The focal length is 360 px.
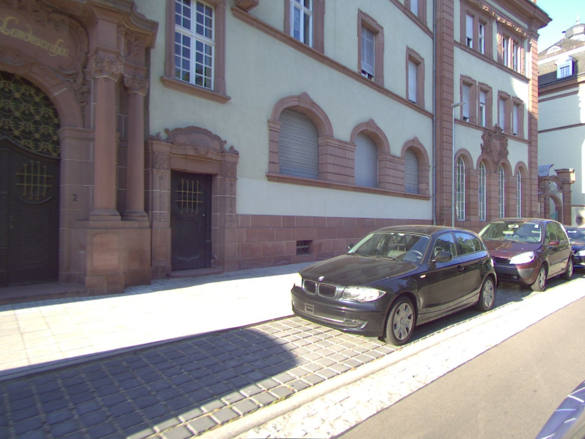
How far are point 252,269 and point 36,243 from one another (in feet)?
15.7

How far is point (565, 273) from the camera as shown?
9941 mm

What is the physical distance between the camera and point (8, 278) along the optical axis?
6.41 m

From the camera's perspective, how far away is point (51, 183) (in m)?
6.90

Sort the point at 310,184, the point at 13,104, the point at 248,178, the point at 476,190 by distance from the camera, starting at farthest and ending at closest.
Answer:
1. the point at 476,190
2. the point at 310,184
3. the point at 248,178
4. the point at 13,104

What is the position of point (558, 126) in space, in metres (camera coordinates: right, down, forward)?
(27.00, -9.06, 37.04)

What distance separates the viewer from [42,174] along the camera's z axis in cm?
677

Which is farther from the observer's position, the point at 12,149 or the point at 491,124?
the point at 491,124

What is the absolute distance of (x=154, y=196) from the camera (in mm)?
7856

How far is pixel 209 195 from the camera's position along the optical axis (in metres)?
9.36

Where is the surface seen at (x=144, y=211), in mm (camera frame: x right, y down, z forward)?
(-3045, -157, 7409)

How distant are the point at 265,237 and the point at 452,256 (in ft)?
18.9

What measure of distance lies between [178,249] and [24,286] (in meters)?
3.15

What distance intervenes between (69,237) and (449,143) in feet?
58.5

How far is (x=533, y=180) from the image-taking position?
2455cm

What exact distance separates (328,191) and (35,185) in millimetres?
8346

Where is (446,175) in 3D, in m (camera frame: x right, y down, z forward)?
(7.92, -2.18, 18.73)

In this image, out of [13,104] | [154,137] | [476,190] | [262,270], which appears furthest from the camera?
[476,190]

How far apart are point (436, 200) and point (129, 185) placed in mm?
15645

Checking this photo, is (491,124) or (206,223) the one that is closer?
(206,223)

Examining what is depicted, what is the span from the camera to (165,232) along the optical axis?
316 inches

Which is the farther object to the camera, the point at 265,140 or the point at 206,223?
the point at 265,140

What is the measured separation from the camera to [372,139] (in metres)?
15.3
